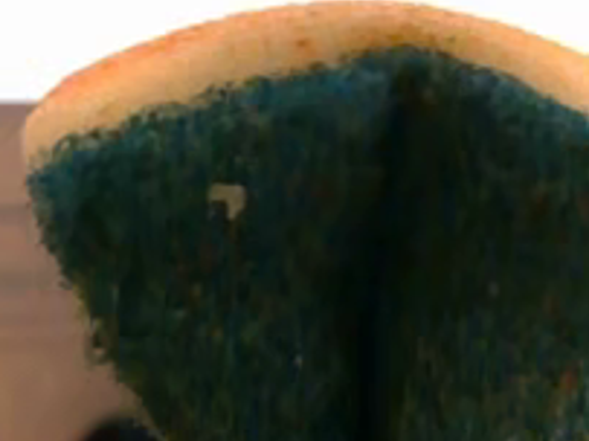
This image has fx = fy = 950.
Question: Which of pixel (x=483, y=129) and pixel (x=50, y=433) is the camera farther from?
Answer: pixel (x=50, y=433)

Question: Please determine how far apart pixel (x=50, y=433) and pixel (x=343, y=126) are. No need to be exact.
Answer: 16 in

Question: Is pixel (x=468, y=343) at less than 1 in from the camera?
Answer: no

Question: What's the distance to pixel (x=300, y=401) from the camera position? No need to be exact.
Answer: 3 in

